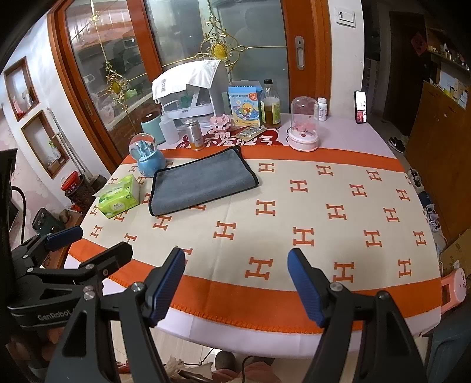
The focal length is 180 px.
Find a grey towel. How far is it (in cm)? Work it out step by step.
Position in the image: (221, 174)
Edges: (150, 195), (248, 165)
Size in the image = √((248 - 150)² + (195 - 165)²) = 102 px
True size ≈ 29.5 cm
Distance = focal length · true size / size in the image = 180 · 29.5 / 102 = 52.1 cm
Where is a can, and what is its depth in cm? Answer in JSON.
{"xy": [192, 125], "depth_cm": 56.3}
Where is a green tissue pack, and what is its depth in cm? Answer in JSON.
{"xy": [118, 197], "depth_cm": 44.9}
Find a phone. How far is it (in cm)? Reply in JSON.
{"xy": [360, 96], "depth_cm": 56.5}
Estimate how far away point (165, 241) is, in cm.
40.1
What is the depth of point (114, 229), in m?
0.449
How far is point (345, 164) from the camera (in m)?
0.478
